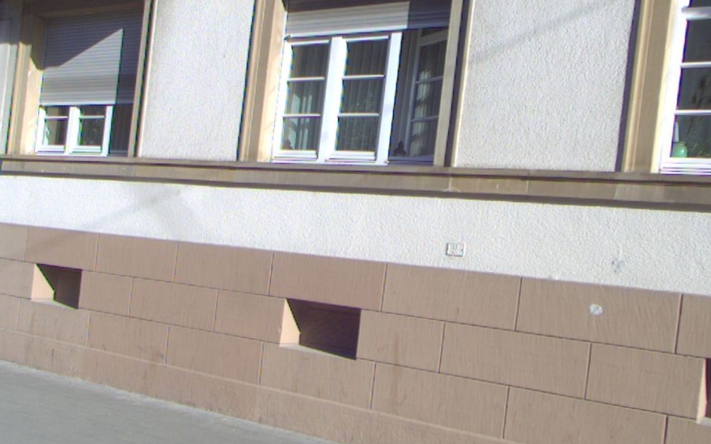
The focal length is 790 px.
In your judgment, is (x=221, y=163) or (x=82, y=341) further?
(x=82, y=341)

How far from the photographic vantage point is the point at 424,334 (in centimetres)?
647

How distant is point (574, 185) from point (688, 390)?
161 cm

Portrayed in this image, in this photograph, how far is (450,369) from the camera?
6.32 meters

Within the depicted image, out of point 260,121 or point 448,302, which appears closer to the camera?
point 448,302

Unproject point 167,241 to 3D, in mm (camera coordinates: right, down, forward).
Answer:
(-1926, 200, 8012)

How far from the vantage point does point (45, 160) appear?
9.07 metres

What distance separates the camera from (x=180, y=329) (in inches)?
308

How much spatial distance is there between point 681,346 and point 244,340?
3.85 meters

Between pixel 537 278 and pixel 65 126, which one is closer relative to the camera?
pixel 537 278

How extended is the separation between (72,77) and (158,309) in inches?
124

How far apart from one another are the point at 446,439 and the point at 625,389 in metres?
1.45

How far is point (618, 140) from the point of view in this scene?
19.4 feet

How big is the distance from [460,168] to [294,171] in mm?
1591

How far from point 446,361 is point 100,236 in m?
4.25

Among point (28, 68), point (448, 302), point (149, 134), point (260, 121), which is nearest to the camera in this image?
point (448, 302)

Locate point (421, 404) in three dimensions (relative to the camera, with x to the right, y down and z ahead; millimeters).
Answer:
(539, 1443, 6379)

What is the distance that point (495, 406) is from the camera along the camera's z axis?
20.0 feet

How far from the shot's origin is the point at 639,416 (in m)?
5.55

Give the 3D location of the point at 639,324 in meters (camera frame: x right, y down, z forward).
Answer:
(2.02, 0.71, 5.62)

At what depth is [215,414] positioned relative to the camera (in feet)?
24.4

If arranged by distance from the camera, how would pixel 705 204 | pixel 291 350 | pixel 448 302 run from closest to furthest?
pixel 705 204 < pixel 448 302 < pixel 291 350

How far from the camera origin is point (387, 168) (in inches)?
280
